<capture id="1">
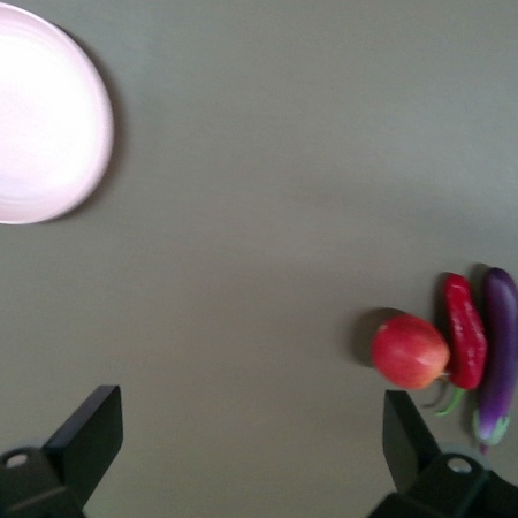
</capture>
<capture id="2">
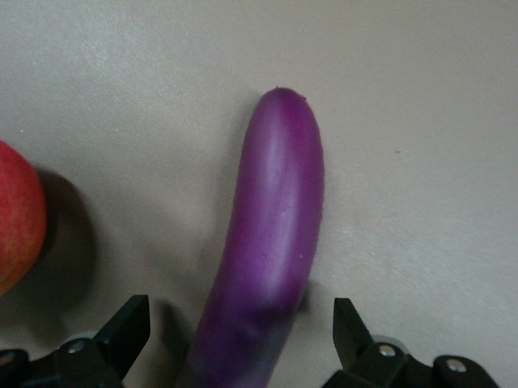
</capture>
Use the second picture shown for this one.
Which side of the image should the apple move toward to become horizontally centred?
right
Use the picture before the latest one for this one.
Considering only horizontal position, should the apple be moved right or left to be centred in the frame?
left
